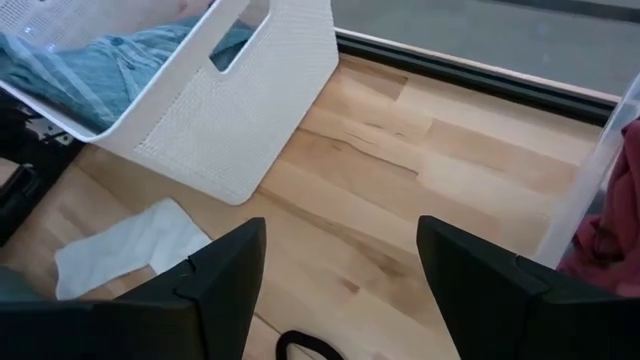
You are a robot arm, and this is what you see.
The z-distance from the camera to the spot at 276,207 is 415 millimetres.
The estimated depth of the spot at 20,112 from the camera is 492 millimetres.
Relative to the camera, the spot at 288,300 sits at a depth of 366 millimetres.
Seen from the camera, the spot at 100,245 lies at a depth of 466 millimetres.
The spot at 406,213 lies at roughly 370 millimetres from the camera.
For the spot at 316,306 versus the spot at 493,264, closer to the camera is the spot at 493,264.
